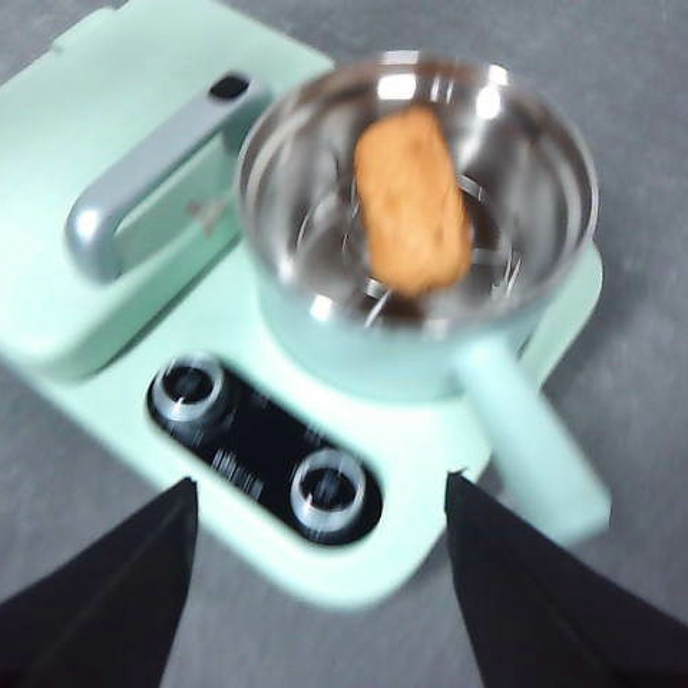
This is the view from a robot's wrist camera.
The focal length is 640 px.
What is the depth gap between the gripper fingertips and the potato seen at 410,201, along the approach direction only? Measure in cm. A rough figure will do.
About 18 cm along the axis.
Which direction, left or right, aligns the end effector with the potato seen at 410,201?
The answer is right.
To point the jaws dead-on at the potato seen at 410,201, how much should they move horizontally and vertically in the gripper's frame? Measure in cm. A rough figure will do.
Shift 4 cm to the right and 3 cm up.
